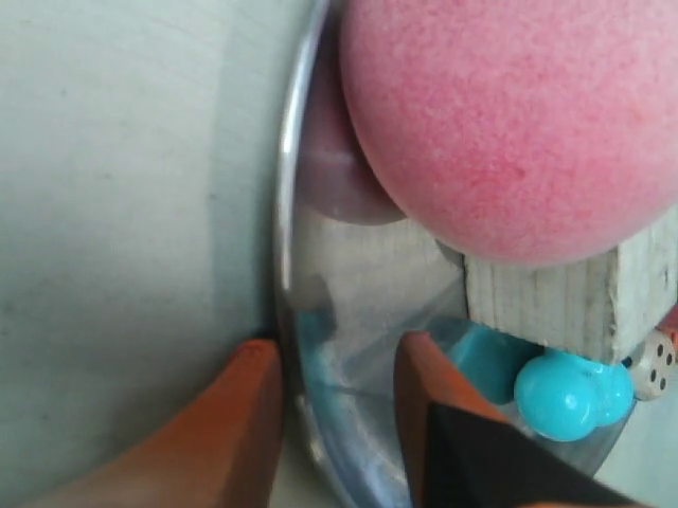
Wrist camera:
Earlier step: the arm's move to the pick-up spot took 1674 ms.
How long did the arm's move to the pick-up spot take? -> The move to the pick-up spot took 1674 ms.
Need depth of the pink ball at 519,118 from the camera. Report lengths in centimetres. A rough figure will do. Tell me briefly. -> Looks like 9 centimetres.
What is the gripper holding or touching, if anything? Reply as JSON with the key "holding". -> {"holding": "rim of the shiny metal dish"}
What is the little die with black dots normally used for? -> It is normally rolled to get a random number in games.
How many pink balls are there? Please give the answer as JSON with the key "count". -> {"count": 1}
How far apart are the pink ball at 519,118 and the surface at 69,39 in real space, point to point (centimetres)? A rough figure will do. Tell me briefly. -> They're about 8 centimetres apart.
